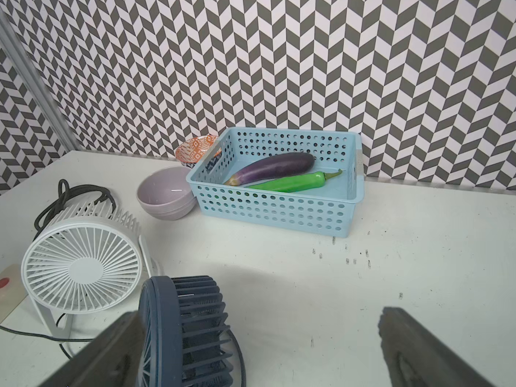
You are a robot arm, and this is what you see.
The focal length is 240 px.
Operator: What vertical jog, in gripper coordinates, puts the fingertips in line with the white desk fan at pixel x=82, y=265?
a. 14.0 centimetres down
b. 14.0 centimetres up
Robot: a. 14.0 centimetres down
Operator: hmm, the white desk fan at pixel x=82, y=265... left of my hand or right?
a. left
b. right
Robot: a. left
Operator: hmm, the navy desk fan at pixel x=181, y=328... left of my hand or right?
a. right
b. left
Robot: b. left
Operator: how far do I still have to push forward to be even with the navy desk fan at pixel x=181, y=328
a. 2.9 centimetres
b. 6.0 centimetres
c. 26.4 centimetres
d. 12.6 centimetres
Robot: b. 6.0 centimetres
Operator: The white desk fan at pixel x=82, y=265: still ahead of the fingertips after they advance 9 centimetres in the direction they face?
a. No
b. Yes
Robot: b. Yes
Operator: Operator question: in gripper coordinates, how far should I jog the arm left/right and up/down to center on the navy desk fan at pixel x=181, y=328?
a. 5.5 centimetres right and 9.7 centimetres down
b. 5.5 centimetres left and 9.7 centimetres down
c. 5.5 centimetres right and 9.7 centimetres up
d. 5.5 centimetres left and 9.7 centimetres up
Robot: b. 5.5 centimetres left and 9.7 centimetres down
